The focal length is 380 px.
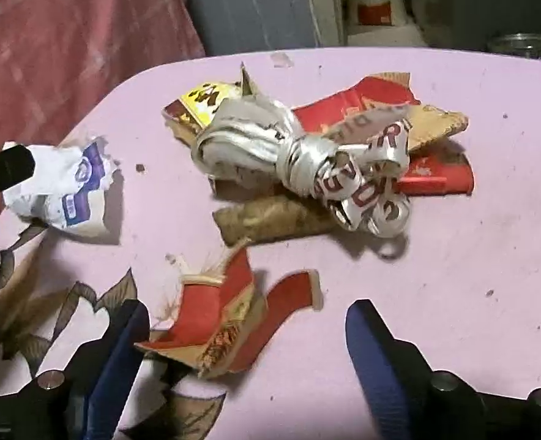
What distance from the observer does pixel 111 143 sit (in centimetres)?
23.9

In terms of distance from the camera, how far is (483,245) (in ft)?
0.445

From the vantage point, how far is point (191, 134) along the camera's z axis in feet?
0.677

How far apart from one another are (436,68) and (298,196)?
164mm

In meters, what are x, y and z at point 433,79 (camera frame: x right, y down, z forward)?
(0.109, -0.091, 0.220)

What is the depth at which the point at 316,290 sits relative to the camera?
0.138m

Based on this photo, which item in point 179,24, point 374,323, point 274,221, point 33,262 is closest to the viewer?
point 374,323

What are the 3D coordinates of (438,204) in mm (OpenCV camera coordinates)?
(74, -6, 155)

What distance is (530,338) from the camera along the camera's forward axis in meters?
0.105

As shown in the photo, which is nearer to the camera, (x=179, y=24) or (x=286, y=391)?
(x=286, y=391)

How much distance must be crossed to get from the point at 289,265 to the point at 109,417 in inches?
3.60

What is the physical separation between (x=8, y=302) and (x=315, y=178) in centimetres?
16.3

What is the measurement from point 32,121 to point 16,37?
0.253ft

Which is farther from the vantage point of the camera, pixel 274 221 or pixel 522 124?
pixel 522 124

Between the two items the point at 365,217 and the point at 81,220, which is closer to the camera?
the point at 365,217

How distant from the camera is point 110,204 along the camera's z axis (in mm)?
195

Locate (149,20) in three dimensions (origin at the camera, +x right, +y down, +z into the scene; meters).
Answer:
(-0.157, -0.265, 0.431)

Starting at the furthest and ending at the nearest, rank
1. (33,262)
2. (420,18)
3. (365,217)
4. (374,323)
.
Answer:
(420,18) > (33,262) > (365,217) > (374,323)

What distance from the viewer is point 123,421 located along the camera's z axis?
0.112 m

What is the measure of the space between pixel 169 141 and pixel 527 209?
0.667 ft

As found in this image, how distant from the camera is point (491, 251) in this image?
0.436 feet

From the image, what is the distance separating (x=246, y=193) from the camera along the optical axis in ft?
0.591

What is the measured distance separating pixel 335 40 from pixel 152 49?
0.378 metres
